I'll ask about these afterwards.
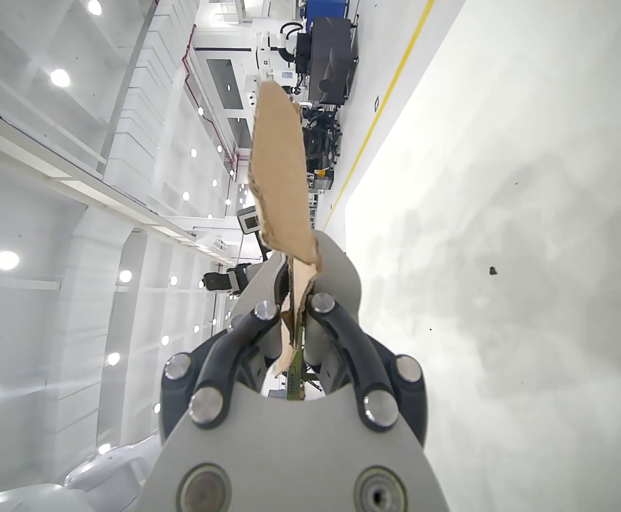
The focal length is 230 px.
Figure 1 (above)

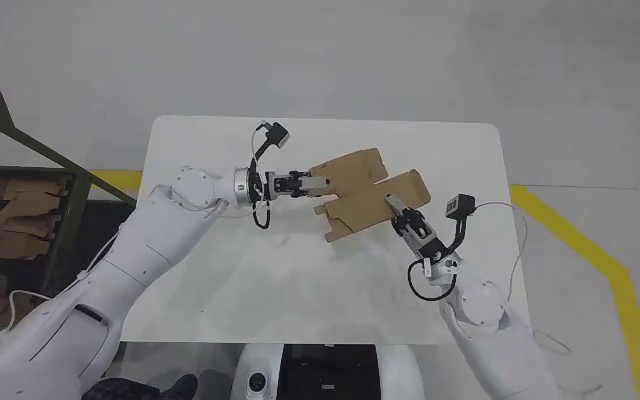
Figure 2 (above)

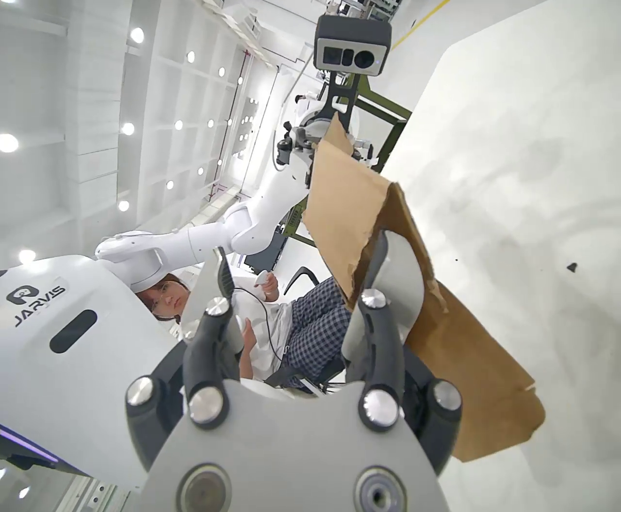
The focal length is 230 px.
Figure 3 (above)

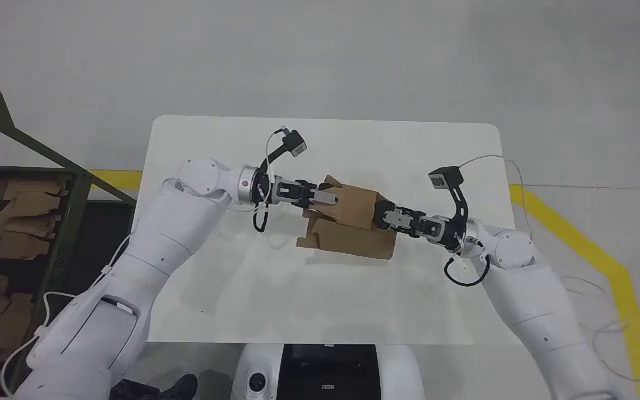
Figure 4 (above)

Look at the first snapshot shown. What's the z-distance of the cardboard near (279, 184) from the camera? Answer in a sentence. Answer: Along the camera's viewing axis, the cardboard near (279, 184) is 8 cm out.
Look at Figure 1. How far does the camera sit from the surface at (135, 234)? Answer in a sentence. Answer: The image puts the surface at (135, 234) at a depth of 450 cm.
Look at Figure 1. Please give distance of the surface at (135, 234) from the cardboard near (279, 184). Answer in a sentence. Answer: Measured point to point, the surface at (135, 234) and the cardboard near (279, 184) are 558 cm apart.
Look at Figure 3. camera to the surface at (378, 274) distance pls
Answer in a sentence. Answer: The camera depth at the surface at (378, 274) is 9 cm.
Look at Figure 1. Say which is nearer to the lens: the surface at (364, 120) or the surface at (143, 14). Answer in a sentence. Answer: Between the surface at (364, 120) and the surface at (143, 14), the one more in the foreground is the surface at (364, 120).
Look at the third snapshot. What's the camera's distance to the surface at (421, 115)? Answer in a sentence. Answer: From the lens, the surface at (421, 115) is about 50 cm away.
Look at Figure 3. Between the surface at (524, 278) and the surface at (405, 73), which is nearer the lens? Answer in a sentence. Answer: Out of the surface at (405, 73) and the surface at (524, 278), closest to the camera is the surface at (524, 278).
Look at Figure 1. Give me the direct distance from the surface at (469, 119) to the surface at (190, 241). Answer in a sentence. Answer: The vector from the surface at (469, 119) to the surface at (190, 241) has a length of 561 cm.
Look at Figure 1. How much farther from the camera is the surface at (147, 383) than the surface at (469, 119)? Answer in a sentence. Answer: With the surface at (469, 119) set to zero depth, the surface at (147, 383) sits at 395 cm.
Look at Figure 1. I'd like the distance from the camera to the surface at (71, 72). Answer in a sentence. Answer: Measured from the camera, the surface at (71, 72) is 290 cm away.
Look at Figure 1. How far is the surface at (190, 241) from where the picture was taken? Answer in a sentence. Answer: The range from the camera to the surface at (190, 241) is 512 cm.
